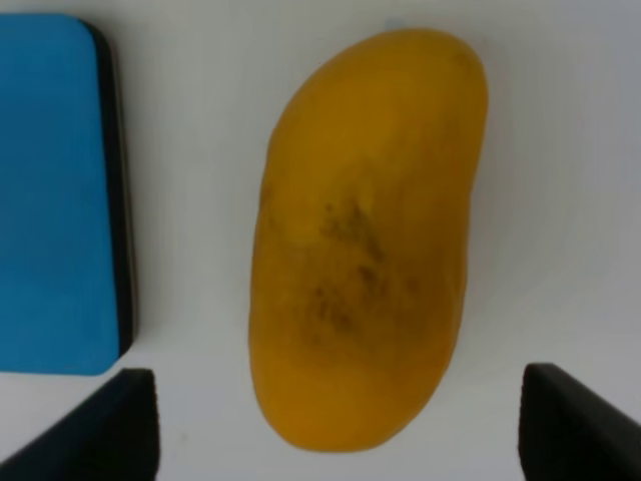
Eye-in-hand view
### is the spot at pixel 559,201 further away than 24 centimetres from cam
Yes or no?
No

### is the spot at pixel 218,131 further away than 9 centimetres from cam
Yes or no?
Yes

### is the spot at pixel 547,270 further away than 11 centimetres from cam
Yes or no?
Yes

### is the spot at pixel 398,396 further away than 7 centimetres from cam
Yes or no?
Yes

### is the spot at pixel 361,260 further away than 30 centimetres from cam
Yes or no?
No

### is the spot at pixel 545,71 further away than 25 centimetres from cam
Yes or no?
No

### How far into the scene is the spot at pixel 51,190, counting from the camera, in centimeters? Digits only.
18.6

